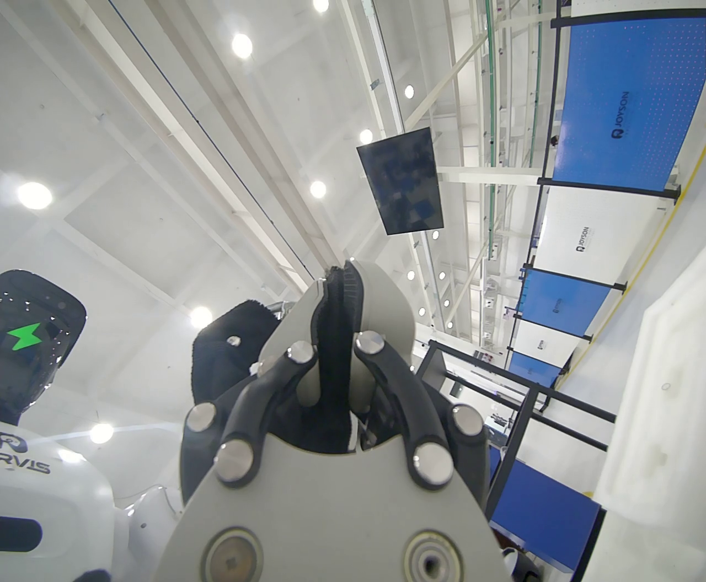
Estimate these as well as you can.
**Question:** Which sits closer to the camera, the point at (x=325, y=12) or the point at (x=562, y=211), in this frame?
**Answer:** The point at (x=562, y=211).

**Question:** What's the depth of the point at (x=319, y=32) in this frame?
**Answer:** Approximately 3.66 meters.

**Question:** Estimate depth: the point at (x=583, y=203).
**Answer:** Approximately 2.78 meters.

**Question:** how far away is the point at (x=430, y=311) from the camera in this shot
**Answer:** Approximately 6.89 meters.

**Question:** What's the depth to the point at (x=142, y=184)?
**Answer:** Approximately 3.24 meters.

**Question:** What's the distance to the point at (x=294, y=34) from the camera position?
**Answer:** Approximately 3.46 meters.

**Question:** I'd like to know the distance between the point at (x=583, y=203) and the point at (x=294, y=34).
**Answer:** Approximately 4.25 meters.

